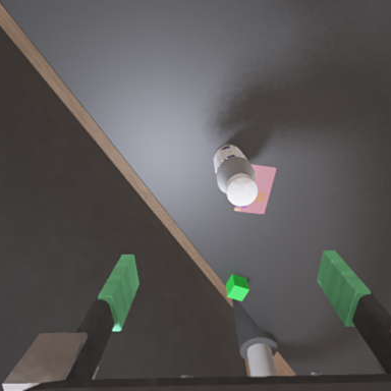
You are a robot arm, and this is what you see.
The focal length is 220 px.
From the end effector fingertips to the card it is 25.8 cm.
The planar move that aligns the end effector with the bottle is 1.5 cm to the right and 2.6 cm up.
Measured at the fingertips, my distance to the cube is 31.7 cm.
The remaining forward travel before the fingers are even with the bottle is 12.5 cm.
